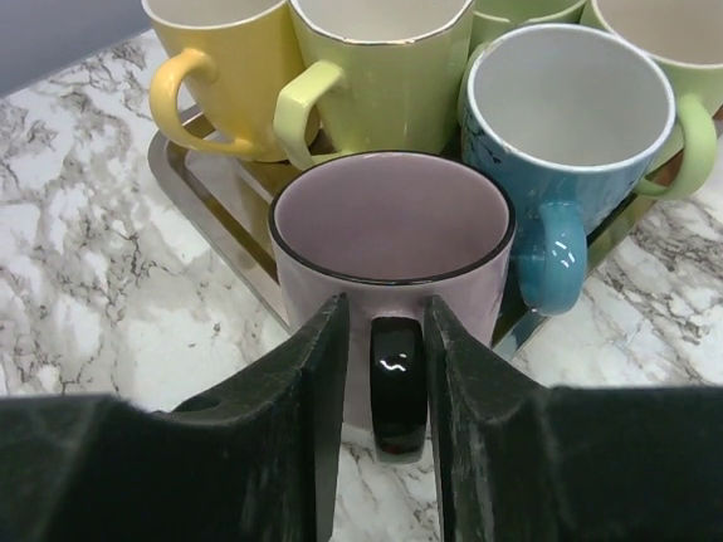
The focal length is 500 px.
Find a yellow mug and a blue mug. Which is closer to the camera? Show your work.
Yellow mug: at (214, 1), depth ≈ 27.2 cm
Blue mug: at (571, 108), depth ≈ 22.0 cm
Comparison: 22.0 < 27.2
Closer to the camera: blue mug
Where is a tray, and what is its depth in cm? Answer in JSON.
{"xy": [221, 193], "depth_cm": 30.2}
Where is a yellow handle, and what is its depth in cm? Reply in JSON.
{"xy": [194, 63], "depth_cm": 22.4}
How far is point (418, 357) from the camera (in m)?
0.134
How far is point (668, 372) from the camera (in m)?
0.241
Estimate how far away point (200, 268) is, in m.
0.277
